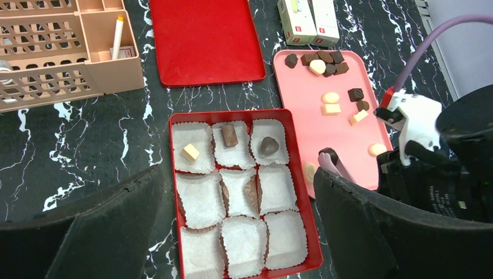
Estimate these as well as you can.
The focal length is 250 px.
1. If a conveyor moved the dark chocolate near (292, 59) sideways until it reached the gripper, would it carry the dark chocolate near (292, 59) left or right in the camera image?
left
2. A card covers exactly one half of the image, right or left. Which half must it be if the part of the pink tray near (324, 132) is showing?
left
